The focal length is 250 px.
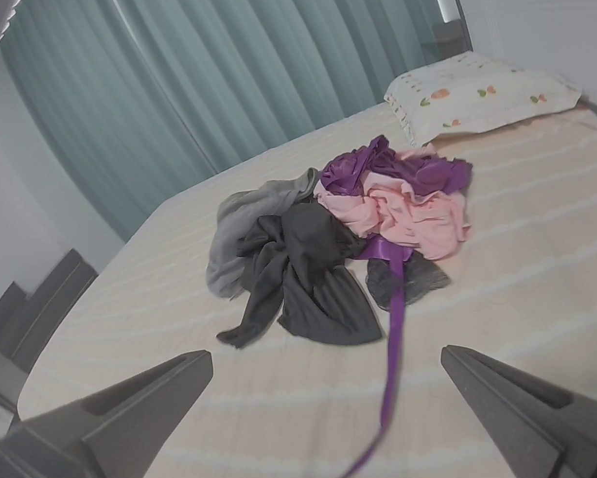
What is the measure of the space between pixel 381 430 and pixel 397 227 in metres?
0.257

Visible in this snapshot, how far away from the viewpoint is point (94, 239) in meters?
2.266

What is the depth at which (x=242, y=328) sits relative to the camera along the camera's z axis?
0.363 metres

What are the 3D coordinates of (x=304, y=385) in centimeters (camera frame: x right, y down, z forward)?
(0.4, 16.9, 26.8)

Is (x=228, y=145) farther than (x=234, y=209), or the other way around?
(x=228, y=145)

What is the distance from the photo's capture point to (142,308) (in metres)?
0.603

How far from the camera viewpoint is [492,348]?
0.625 ft

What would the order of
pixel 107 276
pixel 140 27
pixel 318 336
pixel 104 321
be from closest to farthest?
1. pixel 318 336
2. pixel 104 321
3. pixel 107 276
4. pixel 140 27

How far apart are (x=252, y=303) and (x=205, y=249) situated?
14.19 inches

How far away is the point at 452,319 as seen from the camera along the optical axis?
0.236m

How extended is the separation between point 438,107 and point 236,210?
1.655 ft

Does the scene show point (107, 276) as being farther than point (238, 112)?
No

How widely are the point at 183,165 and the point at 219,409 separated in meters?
1.874

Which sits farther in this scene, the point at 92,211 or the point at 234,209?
the point at 92,211

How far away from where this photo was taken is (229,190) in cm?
100.2

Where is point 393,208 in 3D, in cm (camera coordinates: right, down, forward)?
(13.2, -4.2, 33.3)

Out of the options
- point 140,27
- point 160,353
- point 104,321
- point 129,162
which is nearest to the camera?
point 160,353

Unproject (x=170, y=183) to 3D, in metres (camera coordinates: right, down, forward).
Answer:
(-1.068, -0.448, 1.953)

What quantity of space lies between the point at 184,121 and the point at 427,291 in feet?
5.968

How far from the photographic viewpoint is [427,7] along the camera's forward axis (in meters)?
0.917

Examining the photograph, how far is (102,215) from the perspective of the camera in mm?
2365

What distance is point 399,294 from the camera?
28.8 centimetres

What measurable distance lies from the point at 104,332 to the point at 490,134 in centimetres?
112.1
